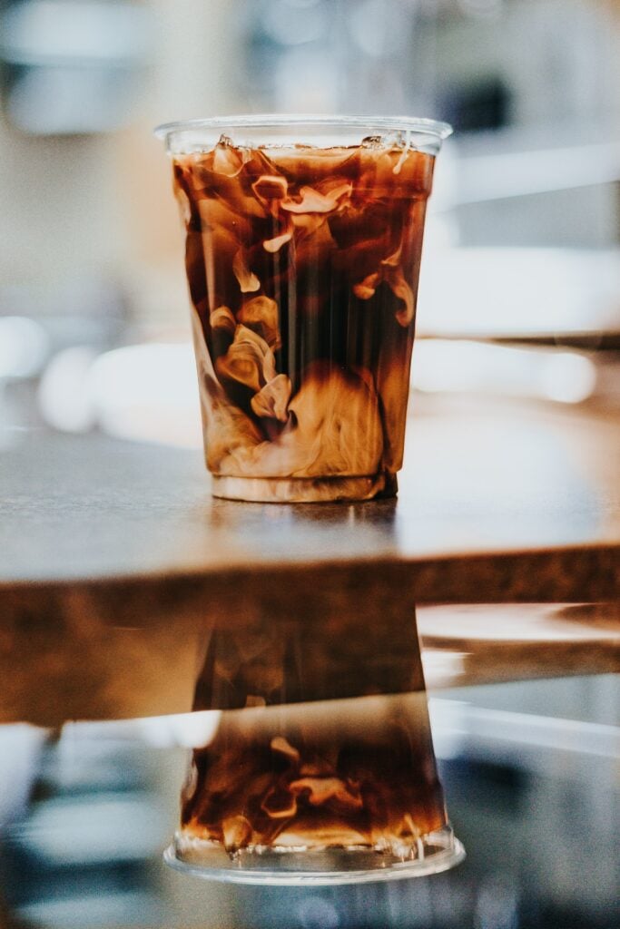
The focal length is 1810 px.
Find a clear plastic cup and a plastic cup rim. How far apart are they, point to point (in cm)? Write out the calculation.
Clear plastic cup: at (304, 295), depth ≈ 57.8 cm
Plastic cup rim: at (310, 122), depth ≈ 56.7 cm
Difference across the image ≈ 5.3 cm
Depth difference = 57.8 − 56.7 = 1.1 cm
Distance = √(difference across the image² + depth difference²) = √(5.3² + 1.1²) = 5.4 cm
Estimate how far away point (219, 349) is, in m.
0.590
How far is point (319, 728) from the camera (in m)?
0.439
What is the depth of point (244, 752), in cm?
42.7
